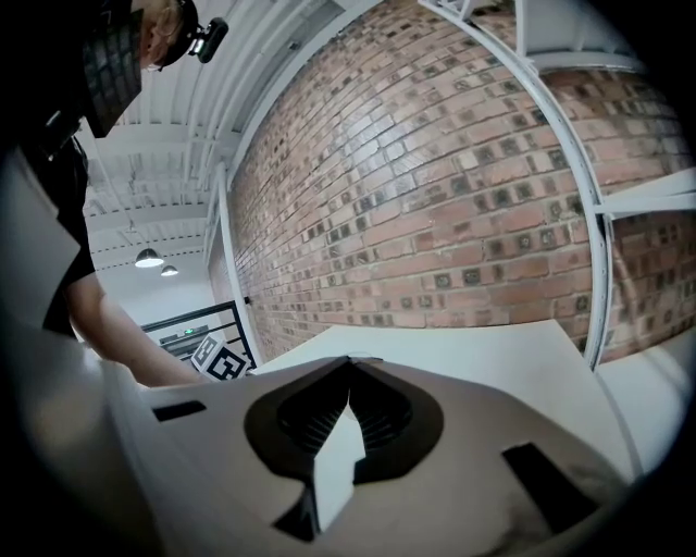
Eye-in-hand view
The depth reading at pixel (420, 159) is forty-one centimetres.
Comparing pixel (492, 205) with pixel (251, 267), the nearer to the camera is pixel (492, 205).
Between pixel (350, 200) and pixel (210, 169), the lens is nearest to pixel (350, 200).
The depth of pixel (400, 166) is forty-five centimetres.
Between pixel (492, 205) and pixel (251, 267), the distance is one hundred seventy-two centimetres.
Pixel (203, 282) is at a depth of three hundred nineteen centimetres.
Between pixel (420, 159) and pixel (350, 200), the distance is twenty-nine centimetres.
